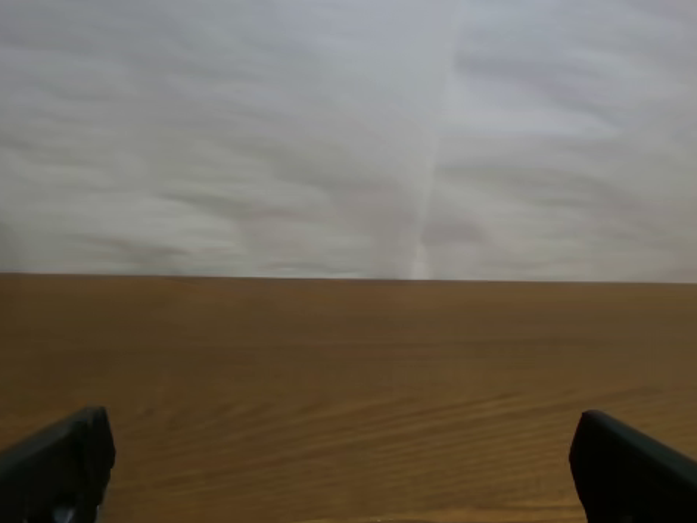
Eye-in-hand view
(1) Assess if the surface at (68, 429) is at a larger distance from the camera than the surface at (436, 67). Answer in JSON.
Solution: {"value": false}
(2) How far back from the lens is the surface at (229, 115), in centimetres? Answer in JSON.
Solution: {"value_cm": 57.6}
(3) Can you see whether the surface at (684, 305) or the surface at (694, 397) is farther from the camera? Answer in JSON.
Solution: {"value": "surface at (684, 305)"}
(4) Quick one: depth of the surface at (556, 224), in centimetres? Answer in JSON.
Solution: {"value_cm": 73.1}
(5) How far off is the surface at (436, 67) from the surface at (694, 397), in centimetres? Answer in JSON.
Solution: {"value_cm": 47.2}
